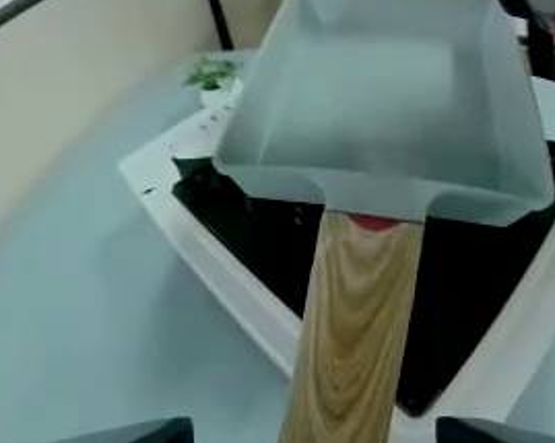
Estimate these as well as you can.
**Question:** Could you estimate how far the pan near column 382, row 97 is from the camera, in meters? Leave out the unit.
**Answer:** 0.196

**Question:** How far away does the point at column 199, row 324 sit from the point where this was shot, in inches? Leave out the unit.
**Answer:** 9.6

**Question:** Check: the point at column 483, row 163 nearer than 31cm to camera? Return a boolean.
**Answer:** True

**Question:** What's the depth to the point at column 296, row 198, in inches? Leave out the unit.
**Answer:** 6.2

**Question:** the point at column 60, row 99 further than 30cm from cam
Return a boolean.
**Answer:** True

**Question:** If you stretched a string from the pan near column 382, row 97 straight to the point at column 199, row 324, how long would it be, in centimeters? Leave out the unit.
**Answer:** 21.8

